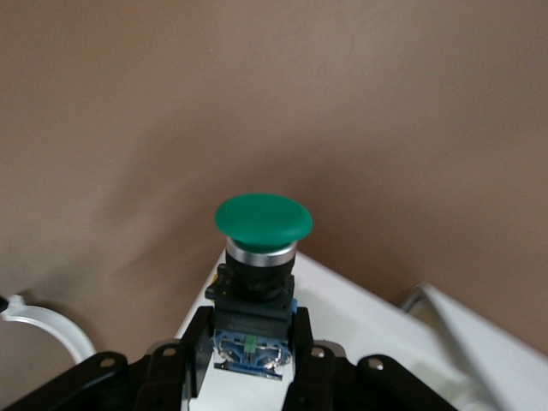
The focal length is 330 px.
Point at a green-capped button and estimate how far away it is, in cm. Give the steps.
Position in the image: (265, 223)
Edges: (216, 223), (312, 223)
Size in pixels = 312 − 216 = 96 px
Real size ≈ 3.8 cm
Depth = focal length × real size ÷ size in pixels = 330 × 3.8 ÷ 96 = 13.1 cm
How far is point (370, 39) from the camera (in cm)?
31.5
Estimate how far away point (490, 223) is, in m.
0.353
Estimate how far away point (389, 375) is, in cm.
10.3
